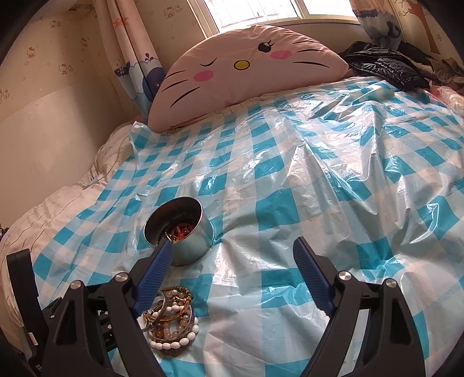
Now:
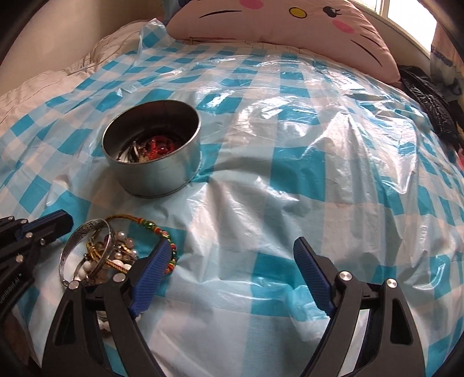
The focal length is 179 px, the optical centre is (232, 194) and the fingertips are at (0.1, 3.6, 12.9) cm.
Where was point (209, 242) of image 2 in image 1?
[229, 276]
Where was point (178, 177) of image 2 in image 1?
[202, 246]
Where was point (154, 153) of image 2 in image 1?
[181, 236]
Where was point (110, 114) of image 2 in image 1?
[138, 217]
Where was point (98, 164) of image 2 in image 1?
[145, 253]
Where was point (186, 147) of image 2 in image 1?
[199, 225]
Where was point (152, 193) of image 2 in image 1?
[189, 261]
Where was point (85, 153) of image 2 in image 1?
[131, 249]
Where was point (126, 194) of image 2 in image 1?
[172, 267]
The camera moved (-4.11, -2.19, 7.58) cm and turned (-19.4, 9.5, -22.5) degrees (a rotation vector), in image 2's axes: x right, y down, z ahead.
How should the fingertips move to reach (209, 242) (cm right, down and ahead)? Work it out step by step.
Same point in image 1: (229, 276)
Lens distortion: too large to triangulate
Depth by eye ≈ 13.0 cm
Right of the camera = (x - centre x) · depth / focal length = (209 - 232) · 13.0 / 179 = -1.7 cm
Down from the camera = (y - centre y) · depth / focal length = (242 - 194) · 13.0 / 179 = 3.5 cm
Offset = (right, down, depth) - fingertips = (-1.7, 3.5, 13.0) - (0.1, 3.6, 12.9) = (-1.8, -0.1, 0.1) cm
Between the fingers? yes
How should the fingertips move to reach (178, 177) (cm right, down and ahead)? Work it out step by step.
Same point in image 1: (202, 246)
Lens distortion: too large to triangulate
Depth by eye ≈ 15.4 cm
Right of the camera ≈ -4.8 cm
Down from the camera ≈ -1.5 cm
Offset = (right, down, depth) - fingertips = (-4.8, -1.5, 15.4) - (0.1, 3.6, 12.9) = (-4.9, -5.1, 2.5) cm
Between the fingers? no
